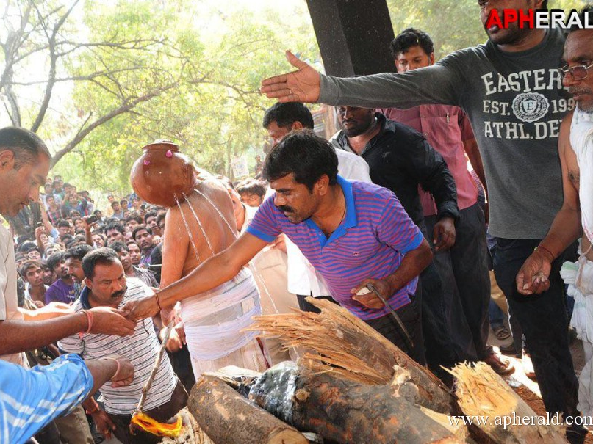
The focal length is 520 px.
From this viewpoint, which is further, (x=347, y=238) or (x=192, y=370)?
(x=192, y=370)

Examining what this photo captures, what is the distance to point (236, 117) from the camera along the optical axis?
17033mm

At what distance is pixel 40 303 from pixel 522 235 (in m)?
5.59

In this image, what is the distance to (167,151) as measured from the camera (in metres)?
3.28

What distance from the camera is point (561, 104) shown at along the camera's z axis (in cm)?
286

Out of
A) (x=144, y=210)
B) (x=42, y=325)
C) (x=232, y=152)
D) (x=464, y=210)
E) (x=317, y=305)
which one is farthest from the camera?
(x=232, y=152)

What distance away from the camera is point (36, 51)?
12739 millimetres

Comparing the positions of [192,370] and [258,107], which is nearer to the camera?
[192,370]

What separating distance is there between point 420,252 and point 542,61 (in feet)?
4.00

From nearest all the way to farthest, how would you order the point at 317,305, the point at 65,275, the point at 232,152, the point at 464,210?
the point at 317,305, the point at 464,210, the point at 65,275, the point at 232,152

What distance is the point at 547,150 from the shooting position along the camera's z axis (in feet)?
9.55

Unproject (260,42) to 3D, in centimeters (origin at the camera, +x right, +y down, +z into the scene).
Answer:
(-110, -548, 1594)

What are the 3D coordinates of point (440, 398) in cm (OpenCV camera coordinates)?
(47, 58, 173)

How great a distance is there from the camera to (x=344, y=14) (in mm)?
4271

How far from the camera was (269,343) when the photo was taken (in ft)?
13.0

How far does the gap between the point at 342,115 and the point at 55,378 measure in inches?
104

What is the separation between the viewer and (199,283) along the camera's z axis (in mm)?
2947

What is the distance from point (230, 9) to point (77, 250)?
57.4ft

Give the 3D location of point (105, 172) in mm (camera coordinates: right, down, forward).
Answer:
(-7320, -1914, 19752)

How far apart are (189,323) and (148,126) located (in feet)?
39.0

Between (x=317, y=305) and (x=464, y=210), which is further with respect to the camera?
(x=464, y=210)

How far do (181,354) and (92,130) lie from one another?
1225 cm

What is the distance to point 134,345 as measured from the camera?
12.5 ft
